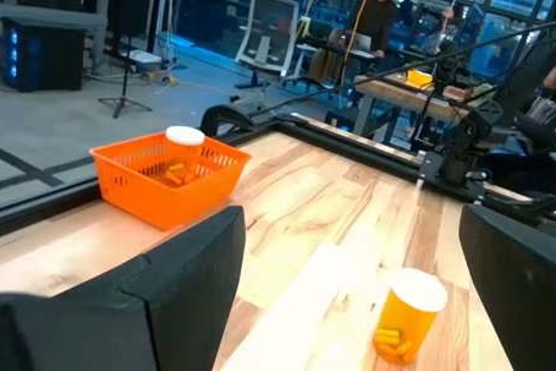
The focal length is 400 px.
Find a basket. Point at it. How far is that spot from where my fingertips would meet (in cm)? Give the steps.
Where the fingertips would meet: pixel (357, 223), depth: about 11.0 cm
Basket: pixel (159, 206), depth: about 38.6 cm
Ahead = object depth - fingertip depth = 38.6 - 11.0 = 27.6 cm
Right of the fingertips: about -16.8 cm
Down from the fingertips: about 3.1 cm
Distance = sqrt(ahead^2 + right^2 + down^2) = sqrt(27.6^2 + (-16.8)^2 + 3.1^2) = 32.5 cm
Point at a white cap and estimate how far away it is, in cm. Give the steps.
Location: (186, 136)
Edge pixels: (166, 135), (204, 135)
Span in pixels = 204 - 166 = 38 px
Real span: about 4.4 cm
Depth = focal length * real span / span in pixels = 400 * 4.4 / 38 = 46.3 cm
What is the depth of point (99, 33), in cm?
327.4
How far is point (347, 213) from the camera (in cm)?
55.6
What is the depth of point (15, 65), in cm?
264.5
